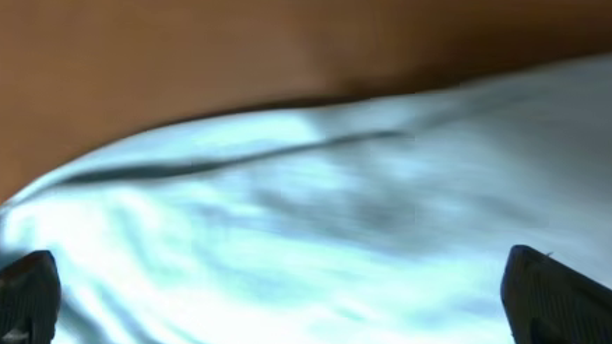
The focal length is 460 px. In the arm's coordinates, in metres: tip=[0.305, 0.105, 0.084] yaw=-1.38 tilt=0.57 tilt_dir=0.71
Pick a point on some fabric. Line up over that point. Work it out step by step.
Fabric: at (278, 241)
Spot straight below the gripper: (348, 217)
Error right in the image ≈ -0.030 m
Error up in the image ≈ -0.012 m
Image right, in the arm's axes = (cos(yaw), sin(yaw)) = (cos(-1.38), sin(-1.38)) = (0.190, -0.982)
Image up, in the arm's axes = (-sin(yaw), cos(yaw)) = (0.982, 0.190)
Move = error right × image right + error up × image up = -0.030 × (0.190, -0.982) + (-0.012) × (0.982, 0.190) = (-0.017, 0.027) m
New position = tip + move = (0.305, 0.105) + (-0.017, 0.027) = (0.288, 0.132) m
Distance to move = √((-0.017)² + 0.027²) = 0.032 m
Lined up already (within 0.02 m)? 0.032 ≥ 0.02, so no
